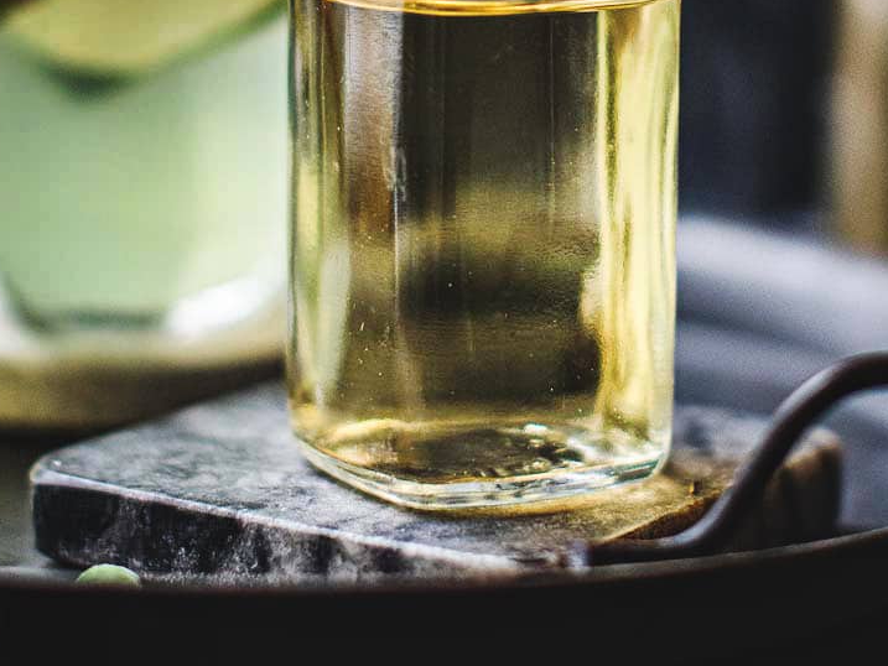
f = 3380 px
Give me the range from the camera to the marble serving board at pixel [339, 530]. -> approx. 48.5 centimeters
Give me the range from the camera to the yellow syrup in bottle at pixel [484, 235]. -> approx. 49.3 centimeters
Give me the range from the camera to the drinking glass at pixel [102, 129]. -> approx. 59.9 centimeters
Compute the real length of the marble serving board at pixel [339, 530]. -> approx. 11.9 centimeters
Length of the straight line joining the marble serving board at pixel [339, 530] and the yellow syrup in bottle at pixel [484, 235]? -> approx. 4.7 centimeters
